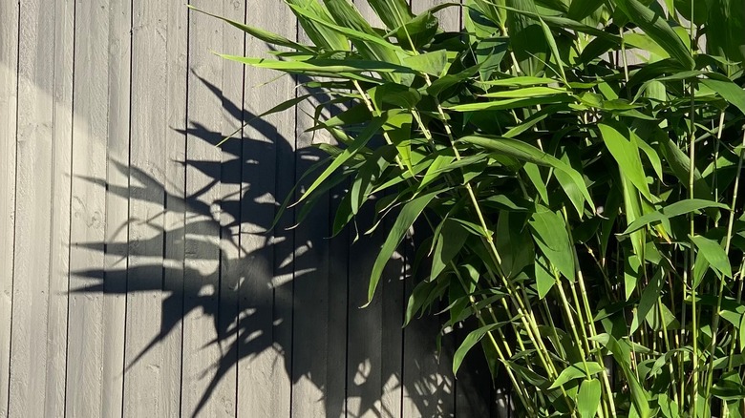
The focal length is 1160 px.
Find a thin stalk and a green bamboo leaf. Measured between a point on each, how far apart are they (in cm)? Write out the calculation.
Thin stalk: pixel (693, 255), depth ≈ 190.1 cm
Green bamboo leaf: pixel (319, 65), depth ≈ 168.1 cm
Difference across the image ≈ 66.7 cm
Depth difference = 190.1 − 168.1 = 22.0 cm
Total distance = √(difference across the image² + depth difference²) = √(66.7² + 22.0²) = 70.2 cm
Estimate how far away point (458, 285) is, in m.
2.149
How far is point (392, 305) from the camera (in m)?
2.458
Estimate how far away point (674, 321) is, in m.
2.003
